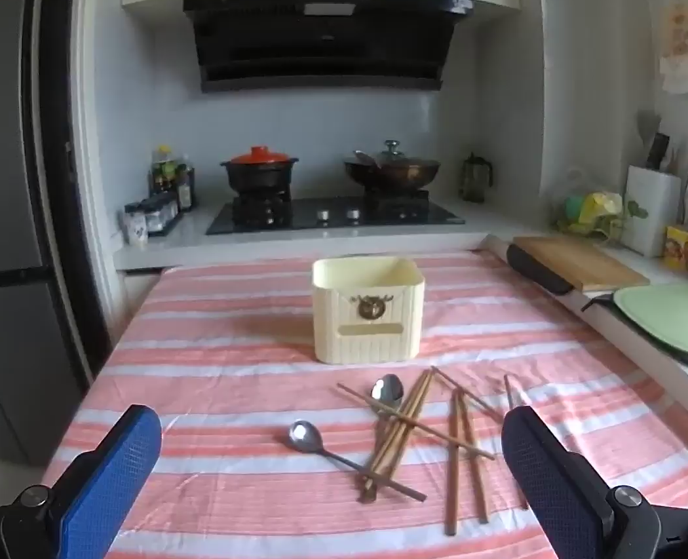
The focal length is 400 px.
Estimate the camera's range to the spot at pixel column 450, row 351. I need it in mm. 625 millimetres.
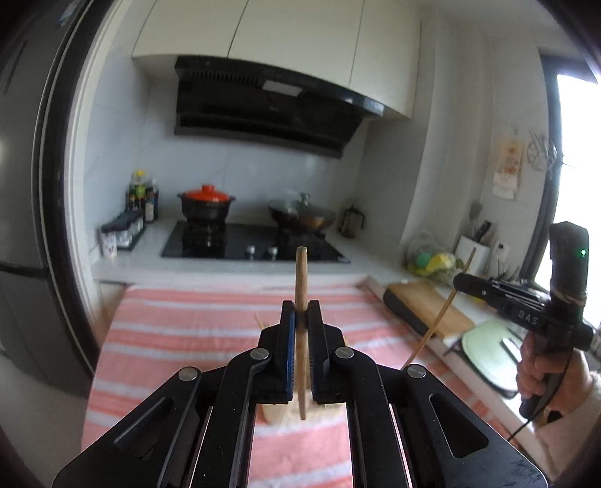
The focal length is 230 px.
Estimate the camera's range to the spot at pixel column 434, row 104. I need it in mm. 799 millimetres.
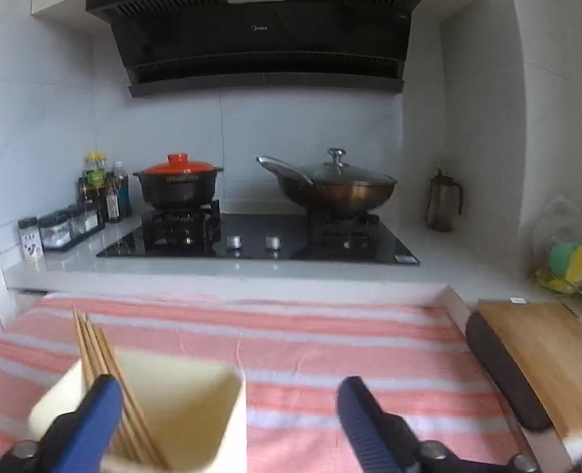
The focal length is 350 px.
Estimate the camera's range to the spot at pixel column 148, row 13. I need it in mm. 806 millimetres.
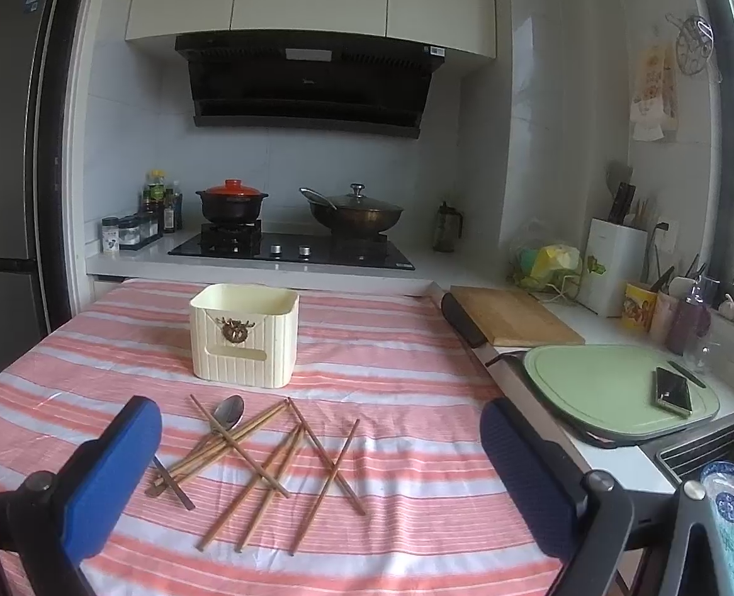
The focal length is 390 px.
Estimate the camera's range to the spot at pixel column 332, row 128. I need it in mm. 1382 millimetres.
